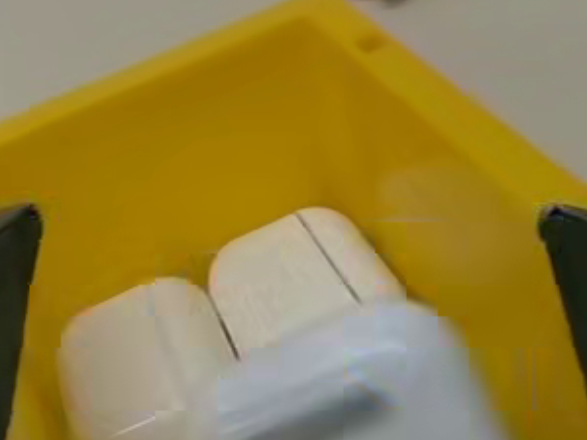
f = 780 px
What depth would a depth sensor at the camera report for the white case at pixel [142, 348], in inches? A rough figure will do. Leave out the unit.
7
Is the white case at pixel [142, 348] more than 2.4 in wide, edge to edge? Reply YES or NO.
NO
